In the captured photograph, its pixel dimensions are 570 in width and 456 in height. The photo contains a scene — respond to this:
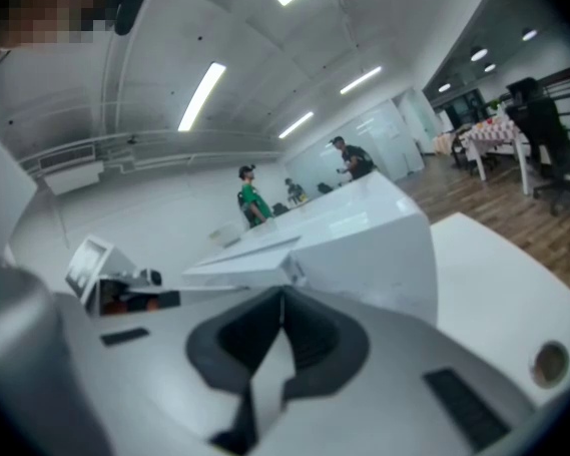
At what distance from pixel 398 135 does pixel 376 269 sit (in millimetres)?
5421

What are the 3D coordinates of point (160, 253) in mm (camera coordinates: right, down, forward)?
(-2246, 508, 2277)

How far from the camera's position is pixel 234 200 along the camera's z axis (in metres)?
3.80

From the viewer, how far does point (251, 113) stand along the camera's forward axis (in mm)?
3652

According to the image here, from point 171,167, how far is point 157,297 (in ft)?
12.72

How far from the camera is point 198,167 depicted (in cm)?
325.8

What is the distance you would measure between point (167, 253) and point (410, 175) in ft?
20.93

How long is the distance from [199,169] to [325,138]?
13.529 feet

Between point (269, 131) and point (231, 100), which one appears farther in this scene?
point (269, 131)

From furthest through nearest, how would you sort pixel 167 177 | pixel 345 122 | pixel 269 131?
pixel 269 131 → pixel 345 122 → pixel 167 177

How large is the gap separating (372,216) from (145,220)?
3.36m

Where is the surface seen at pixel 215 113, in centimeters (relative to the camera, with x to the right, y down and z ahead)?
(-174.6, -283.4, 293.7)

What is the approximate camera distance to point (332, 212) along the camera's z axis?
0.18 metres

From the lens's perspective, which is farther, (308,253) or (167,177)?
(167,177)

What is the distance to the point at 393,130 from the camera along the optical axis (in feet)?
11.14

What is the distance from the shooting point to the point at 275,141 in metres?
5.45

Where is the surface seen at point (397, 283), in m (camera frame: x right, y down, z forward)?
(0.079, 0.040, 0.091)

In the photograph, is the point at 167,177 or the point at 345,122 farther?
the point at 345,122

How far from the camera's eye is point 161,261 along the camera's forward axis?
7.420ft

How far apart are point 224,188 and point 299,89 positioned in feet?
12.09

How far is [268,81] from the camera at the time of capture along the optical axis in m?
2.65

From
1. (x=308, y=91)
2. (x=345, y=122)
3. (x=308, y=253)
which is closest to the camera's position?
(x=308, y=253)

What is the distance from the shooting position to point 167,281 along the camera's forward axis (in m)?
2.25
